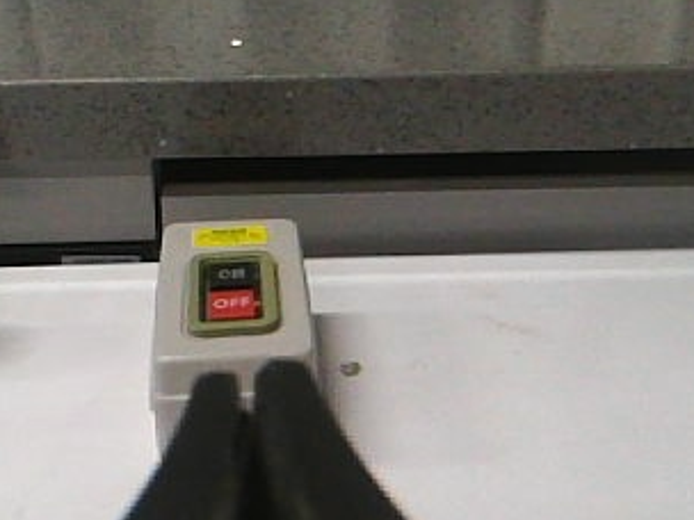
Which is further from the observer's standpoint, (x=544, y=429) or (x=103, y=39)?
(x=103, y=39)

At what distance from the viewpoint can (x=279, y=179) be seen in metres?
0.53

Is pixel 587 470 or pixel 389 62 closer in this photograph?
pixel 587 470

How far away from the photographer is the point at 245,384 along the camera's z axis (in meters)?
0.36

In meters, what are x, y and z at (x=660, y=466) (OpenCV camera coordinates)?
(0.109, 0.071, 0.419)

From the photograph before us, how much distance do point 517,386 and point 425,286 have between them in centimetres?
8.0

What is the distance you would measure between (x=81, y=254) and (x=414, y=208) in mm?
163

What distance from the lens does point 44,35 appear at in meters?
0.54

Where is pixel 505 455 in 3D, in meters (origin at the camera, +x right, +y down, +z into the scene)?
(0.056, 0.069, 0.421)

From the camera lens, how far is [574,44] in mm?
533

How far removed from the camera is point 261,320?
396 mm

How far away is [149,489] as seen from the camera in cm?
9.0

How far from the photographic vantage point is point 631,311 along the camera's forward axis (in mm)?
509

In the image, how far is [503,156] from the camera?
0.54 meters

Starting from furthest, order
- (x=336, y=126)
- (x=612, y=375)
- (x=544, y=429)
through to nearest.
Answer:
(x=336, y=126) → (x=612, y=375) → (x=544, y=429)

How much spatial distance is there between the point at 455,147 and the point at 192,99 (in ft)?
0.40

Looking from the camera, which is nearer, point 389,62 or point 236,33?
point 389,62

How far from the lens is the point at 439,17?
0.57m

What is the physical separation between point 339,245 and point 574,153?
11.9cm

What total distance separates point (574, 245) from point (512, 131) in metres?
0.08

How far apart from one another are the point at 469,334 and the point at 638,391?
2.78 inches

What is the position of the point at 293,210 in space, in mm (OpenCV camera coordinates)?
(-26, -23, 540)

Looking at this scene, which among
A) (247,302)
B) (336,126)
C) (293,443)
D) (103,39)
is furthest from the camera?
(103,39)
